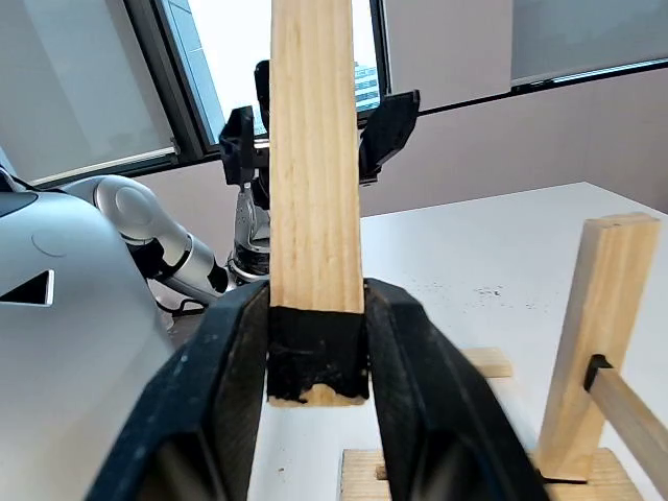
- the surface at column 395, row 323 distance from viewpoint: 0.072 m
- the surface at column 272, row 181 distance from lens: 0.105 m
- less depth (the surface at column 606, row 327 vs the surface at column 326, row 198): the surface at column 326, row 198
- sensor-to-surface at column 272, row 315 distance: 0.096 m
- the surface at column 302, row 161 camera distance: 0.106 m
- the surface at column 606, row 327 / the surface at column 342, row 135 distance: 0.212 m
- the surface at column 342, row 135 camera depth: 0.108 m
